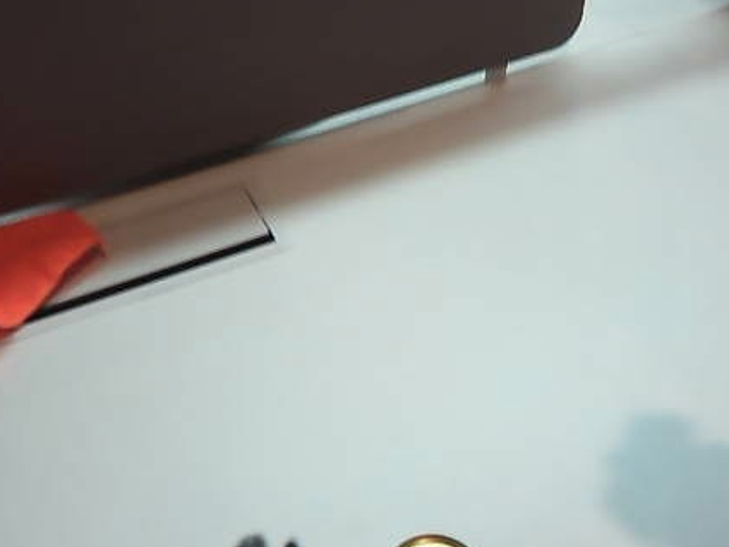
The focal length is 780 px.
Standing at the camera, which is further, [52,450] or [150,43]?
[150,43]

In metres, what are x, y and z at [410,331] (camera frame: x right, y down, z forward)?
(0.036, 0.046, 0.609)

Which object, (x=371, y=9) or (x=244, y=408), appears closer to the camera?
(x=244, y=408)

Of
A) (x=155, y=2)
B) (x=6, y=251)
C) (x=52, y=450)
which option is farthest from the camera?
(x=6, y=251)

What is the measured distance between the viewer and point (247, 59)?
705mm

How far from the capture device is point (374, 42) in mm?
752

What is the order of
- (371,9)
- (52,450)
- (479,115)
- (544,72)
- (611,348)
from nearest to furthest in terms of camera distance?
(52,450), (611,348), (371,9), (479,115), (544,72)

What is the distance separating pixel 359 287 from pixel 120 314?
0.20 meters

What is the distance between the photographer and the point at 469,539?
483mm

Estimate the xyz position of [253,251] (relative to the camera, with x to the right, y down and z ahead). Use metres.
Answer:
(-0.099, -0.020, 0.691)

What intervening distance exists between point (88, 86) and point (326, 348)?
30.6cm

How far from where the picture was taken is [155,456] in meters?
0.54

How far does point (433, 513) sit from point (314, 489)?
78 mm

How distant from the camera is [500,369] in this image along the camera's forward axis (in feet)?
1.89

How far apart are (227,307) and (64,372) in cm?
13.4

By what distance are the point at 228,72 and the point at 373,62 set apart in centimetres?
14.8

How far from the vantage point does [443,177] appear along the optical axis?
0.75m

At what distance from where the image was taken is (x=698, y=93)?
833 mm

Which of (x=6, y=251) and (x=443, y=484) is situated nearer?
(x=443, y=484)

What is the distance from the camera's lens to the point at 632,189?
72.2cm

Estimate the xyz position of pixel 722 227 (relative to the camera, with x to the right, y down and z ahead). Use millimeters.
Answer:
(307, -40, 677)

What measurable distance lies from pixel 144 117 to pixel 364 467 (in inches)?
15.04

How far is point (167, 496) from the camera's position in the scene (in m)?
0.52
